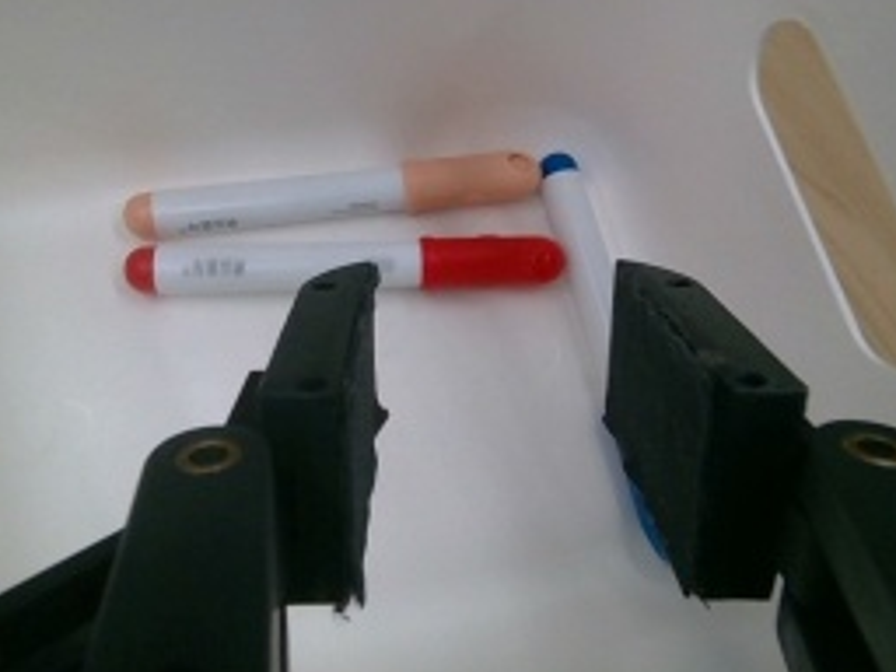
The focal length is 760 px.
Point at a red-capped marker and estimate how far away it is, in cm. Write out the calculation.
Location: (432, 260)
Endpoints: (127, 270), (564, 260)
Size in the image = √((564 - 127)² + (270 - 260)²) = 437 px
True size ≈ 13.7 cm
Depth = focal length · true size / size in the image = 760 · 13.7 / 437 = 23.8 cm
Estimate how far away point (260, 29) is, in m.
0.210
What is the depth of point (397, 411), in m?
0.232
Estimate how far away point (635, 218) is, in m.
0.249
